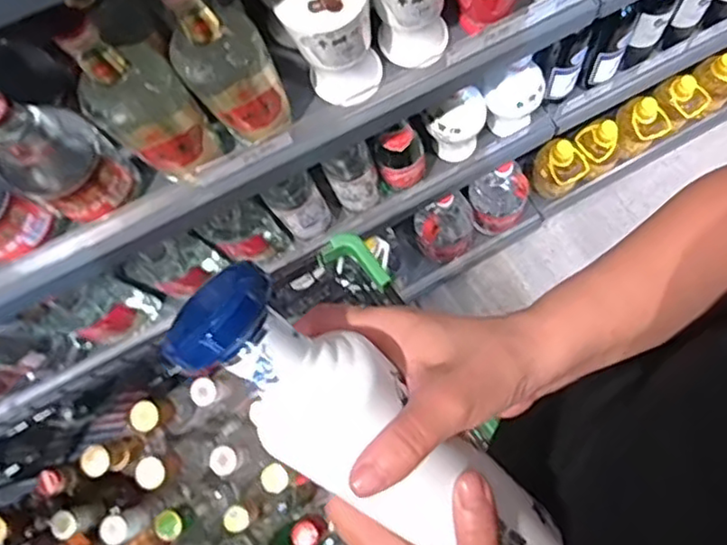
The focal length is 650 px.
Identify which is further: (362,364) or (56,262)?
(56,262)

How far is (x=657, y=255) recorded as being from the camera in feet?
1.156

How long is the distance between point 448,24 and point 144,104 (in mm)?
326

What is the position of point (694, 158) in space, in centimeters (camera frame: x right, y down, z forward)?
(82.0, -27.9, 145.9)

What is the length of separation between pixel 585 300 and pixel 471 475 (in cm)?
10.7

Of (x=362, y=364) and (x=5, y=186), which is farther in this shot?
(x=5, y=186)

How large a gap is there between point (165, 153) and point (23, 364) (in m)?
0.448

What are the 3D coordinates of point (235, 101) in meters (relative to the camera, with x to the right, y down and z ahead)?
(-0.113, -0.159, 0.604)

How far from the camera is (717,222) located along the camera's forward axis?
1.165 feet

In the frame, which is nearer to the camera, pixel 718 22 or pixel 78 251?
pixel 78 251

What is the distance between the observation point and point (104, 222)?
2.231 ft

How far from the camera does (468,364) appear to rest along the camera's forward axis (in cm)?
31.5

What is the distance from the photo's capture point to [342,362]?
312 mm

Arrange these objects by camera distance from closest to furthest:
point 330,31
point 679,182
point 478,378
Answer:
point 478,378, point 330,31, point 679,182

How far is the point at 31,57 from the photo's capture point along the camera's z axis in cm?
62.1

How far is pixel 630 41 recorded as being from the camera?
91.2cm

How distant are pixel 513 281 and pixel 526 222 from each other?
0.167 m

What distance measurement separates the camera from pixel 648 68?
99.9cm

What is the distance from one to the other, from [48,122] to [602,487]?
0.518 metres

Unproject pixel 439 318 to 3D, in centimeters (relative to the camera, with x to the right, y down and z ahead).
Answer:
(4.2, 2.3, 34.1)

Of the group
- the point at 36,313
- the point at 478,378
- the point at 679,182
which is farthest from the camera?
the point at 679,182

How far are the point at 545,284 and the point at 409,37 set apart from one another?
3.010 feet

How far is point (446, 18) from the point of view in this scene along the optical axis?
687 mm
